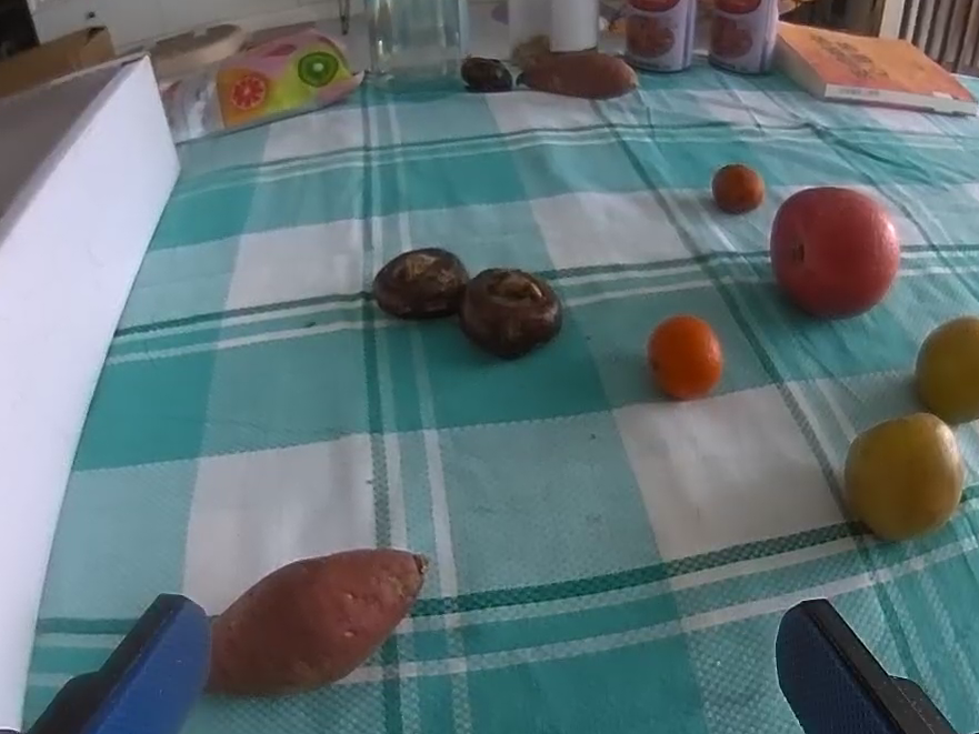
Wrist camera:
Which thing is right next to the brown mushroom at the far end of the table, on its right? A reddish-brown sweet potato.
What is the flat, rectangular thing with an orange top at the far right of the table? A book.
Determine the physical width of the small mandarin near column 685, row 358. Use a full sentence. To grasp the small mandarin near column 685, row 358, the gripper must open about 0.032 metres.
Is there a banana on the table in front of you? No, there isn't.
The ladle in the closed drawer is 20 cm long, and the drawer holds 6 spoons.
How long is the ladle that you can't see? 20 cm.
